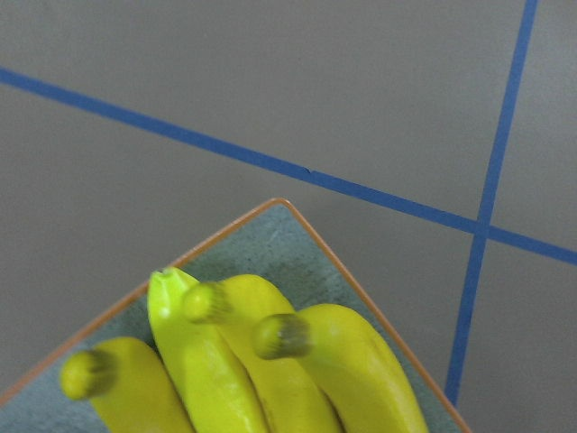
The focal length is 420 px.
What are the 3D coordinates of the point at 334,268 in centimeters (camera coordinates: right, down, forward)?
(2.5, 2.7, 22.3)

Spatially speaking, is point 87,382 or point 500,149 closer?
point 87,382

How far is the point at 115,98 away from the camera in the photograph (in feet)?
1.026

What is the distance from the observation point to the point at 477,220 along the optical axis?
0.318 m

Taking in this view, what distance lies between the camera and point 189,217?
30.1 cm

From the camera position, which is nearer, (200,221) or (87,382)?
(87,382)

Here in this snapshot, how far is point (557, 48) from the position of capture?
1.146 feet

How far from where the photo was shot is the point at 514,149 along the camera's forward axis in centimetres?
33.0

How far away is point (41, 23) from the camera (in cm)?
31.7

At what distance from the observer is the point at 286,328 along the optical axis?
123 mm

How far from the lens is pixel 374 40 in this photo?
1.113ft

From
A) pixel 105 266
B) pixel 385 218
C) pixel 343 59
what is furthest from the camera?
pixel 343 59

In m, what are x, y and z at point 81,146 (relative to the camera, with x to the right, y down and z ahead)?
(-0.150, -0.052, 0.303)

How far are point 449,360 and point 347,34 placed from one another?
262 mm

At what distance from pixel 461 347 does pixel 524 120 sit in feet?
0.613

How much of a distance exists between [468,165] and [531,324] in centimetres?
12.7

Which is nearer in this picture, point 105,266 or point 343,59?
point 105,266

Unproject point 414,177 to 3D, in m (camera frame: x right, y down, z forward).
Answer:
(0.096, -0.031, 0.320)

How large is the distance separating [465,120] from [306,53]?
0.137 meters

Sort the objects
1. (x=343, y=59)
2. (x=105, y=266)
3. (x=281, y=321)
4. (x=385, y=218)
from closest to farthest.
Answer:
(x=281, y=321), (x=105, y=266), (x=385, y=218), (x=343, y=59)

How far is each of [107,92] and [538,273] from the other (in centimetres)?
35.1

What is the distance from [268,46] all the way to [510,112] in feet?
0.660

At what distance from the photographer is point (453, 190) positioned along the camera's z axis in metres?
0.321
